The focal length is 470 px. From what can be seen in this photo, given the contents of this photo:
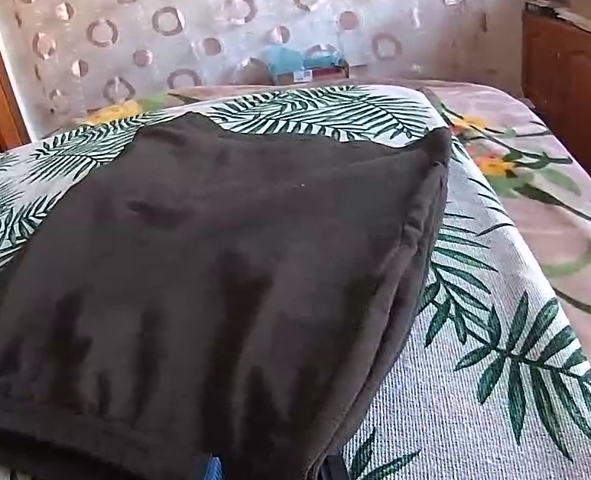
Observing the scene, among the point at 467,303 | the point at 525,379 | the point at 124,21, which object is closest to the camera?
the point at 525,379

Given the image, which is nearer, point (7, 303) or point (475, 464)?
point (475, 464)

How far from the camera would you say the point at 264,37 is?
1945 millimetres

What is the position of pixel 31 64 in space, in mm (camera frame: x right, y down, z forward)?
(-1251, -943, 1987)

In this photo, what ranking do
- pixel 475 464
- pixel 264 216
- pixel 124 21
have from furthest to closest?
pixel 124 21 → pixel 264 216 → pixel 475 464

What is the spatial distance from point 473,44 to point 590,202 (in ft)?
4.646

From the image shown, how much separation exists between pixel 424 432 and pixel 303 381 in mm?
41

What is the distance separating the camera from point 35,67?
2.000m

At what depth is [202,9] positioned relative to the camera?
6.142ft

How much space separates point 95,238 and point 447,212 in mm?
178

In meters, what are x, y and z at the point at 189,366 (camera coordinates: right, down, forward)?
(-0.036, 0.042, 0.154)

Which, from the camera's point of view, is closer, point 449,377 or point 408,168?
point 449,377

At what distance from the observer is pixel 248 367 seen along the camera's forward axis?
0.149 m

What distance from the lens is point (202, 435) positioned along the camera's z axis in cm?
13.3

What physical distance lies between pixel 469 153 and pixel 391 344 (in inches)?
32.04

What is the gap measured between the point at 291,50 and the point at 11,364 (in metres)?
2.014

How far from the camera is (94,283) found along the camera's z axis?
0.199 metres

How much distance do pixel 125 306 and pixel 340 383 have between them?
0.316 ft

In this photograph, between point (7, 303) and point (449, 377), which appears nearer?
point (449, 377)

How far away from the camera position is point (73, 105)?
82.90 inches

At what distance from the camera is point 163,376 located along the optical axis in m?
0.153

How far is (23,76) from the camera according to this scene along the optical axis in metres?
2.017

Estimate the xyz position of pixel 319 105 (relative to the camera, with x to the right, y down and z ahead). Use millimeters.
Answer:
(20, -113, 384)
